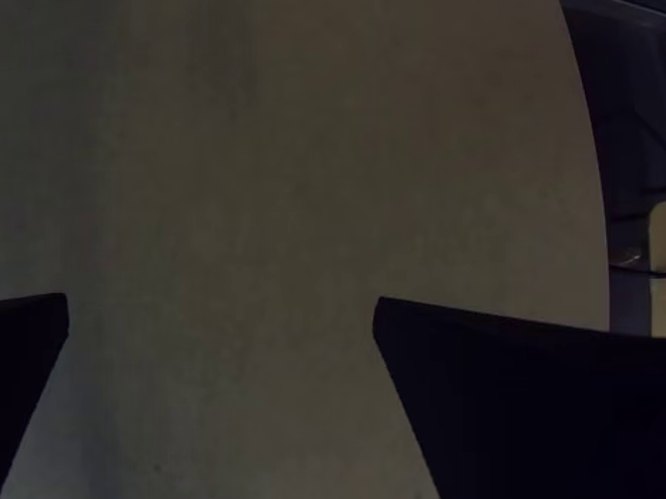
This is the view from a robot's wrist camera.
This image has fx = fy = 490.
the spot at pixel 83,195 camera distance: 21.5 centimeters.
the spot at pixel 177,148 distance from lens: 22.9 centimeters.
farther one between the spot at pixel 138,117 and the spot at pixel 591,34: The spot at pixel 591,34.
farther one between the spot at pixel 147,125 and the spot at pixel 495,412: The spot at pixel 147,125.
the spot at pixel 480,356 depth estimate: 7.7 centimeters.
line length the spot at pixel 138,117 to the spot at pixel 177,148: 2.6 centimeters.
